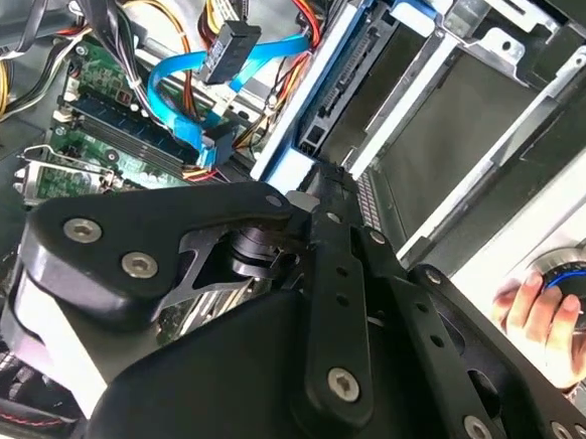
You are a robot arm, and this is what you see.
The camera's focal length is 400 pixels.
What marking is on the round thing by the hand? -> a glowing blue ring
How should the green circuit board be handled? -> by its edges, gently
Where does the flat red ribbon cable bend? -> The flat cable is blue, not red, and it bends near the green circuit board.
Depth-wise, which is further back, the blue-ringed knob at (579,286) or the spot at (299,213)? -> the blue-ringed knob at (579,286)
